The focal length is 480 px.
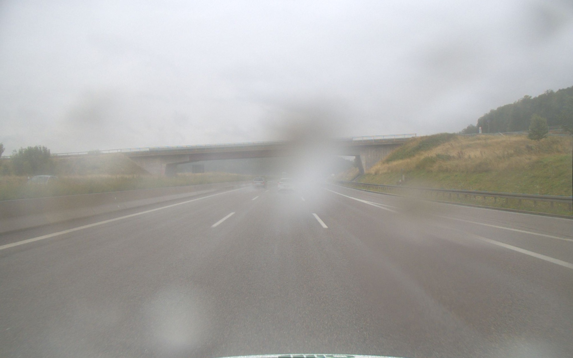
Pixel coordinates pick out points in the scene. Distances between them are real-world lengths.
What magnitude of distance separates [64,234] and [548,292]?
11.4 metres

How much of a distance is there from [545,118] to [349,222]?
4748 centimetres

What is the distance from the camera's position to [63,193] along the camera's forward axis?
16.3 metres

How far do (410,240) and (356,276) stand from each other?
485cm

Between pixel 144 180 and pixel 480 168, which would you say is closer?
pixel 144 180

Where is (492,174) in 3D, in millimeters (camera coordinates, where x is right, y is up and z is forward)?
(15775, 97, 37748)

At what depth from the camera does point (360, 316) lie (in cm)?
545

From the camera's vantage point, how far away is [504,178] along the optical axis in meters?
35.2

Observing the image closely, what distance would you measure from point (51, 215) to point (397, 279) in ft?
38.0

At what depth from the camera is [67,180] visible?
18.2 m

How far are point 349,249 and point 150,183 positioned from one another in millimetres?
19860

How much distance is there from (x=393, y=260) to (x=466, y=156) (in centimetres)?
4299

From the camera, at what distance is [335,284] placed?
697 centimetres

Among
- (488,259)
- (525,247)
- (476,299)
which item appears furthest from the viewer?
(525,247)

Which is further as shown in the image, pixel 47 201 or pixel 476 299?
pixel 47 201

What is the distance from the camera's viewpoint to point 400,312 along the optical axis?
5437 millimetres

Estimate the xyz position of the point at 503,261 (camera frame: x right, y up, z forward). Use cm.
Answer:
(398, -153, 904)

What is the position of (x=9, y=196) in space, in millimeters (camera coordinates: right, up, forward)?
(-7588, -520, 12996)

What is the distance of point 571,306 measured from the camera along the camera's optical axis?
587 cm

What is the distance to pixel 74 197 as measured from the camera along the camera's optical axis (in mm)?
16536

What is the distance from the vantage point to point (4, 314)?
526cm

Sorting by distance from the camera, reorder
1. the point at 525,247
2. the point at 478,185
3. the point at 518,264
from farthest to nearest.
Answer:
the point at 478,185
the point at 525,247
the point at 518,264

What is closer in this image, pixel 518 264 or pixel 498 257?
pixel 518 264
